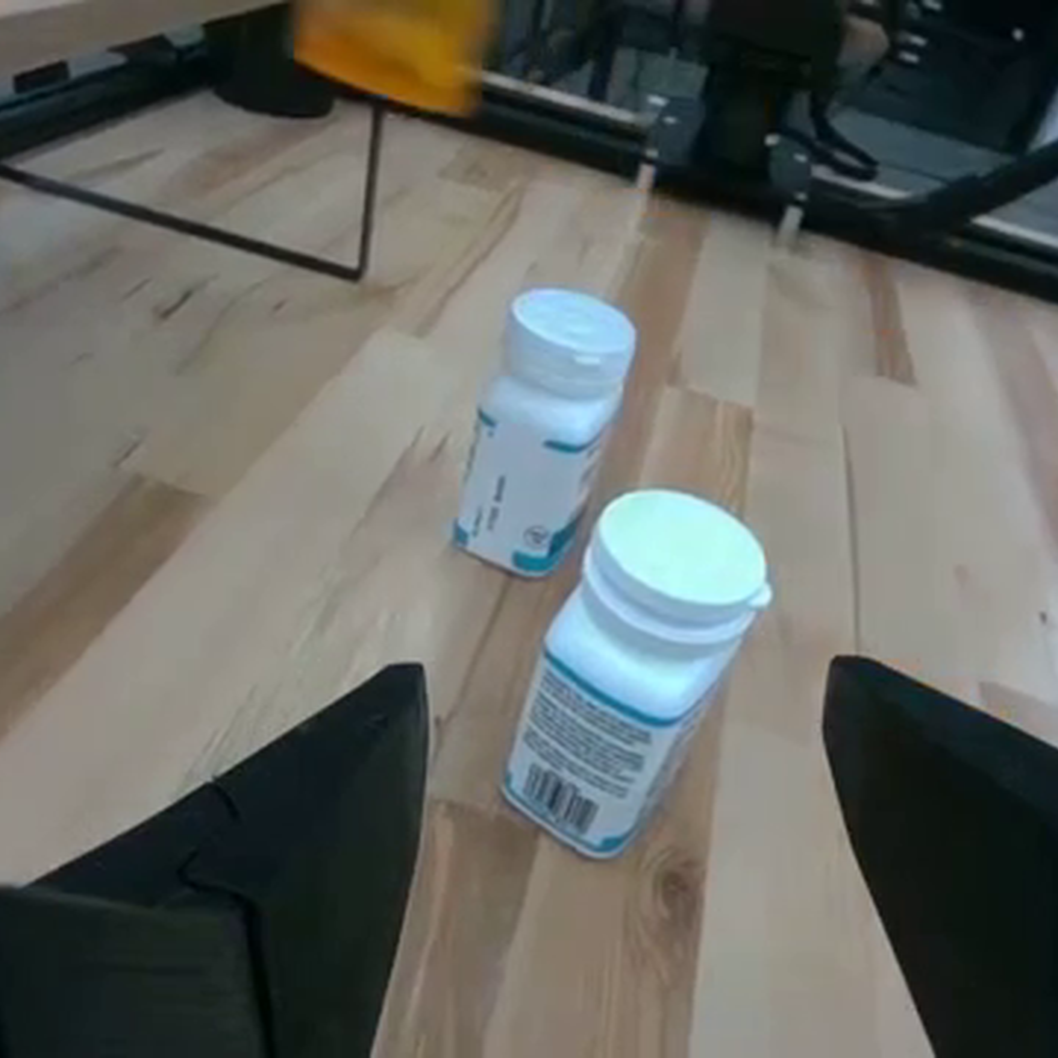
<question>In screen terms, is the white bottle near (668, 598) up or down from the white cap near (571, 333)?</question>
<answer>down</answer>
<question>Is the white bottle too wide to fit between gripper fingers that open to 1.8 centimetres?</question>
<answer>yes</answer>
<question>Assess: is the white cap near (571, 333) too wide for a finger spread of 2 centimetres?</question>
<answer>yes</answer>
